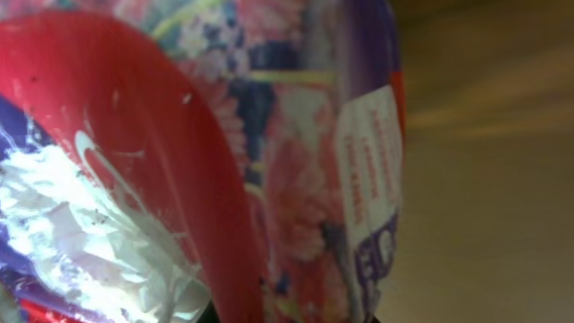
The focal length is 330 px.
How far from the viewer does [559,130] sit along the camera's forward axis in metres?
0.17

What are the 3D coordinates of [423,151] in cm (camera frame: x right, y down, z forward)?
(7.0, -0.5, 17.1)

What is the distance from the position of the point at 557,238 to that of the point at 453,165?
0.08 metres

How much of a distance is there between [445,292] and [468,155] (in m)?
0.09

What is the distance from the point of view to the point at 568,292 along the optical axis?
0.679ft

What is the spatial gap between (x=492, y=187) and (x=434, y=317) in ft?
0.30

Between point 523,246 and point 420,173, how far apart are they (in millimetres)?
82

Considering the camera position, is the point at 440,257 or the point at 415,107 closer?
the point at 415,107

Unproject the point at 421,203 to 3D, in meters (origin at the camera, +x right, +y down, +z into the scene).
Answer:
(0.073, 0.023, 0.181)

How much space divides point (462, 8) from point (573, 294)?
0.19 meters

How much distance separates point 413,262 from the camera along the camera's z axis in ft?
0.64

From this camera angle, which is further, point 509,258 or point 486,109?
point 509,258

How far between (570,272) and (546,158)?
79 mm

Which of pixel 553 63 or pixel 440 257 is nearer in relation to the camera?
pixel 553 63

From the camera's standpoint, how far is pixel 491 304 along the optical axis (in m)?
0.21

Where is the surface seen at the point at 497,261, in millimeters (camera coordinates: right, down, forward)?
(124, 59, 197)

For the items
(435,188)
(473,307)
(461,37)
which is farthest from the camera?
(473,307)

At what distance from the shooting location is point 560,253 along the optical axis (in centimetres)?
19.7

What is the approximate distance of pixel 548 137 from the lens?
17.2cm

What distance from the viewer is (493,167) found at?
0.18 meters

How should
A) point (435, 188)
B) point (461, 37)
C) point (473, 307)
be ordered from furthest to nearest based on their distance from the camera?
point (473, 307)
point (435, 188)
point (461, 37)

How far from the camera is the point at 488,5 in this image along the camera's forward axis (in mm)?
147

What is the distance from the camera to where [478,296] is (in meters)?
0.20
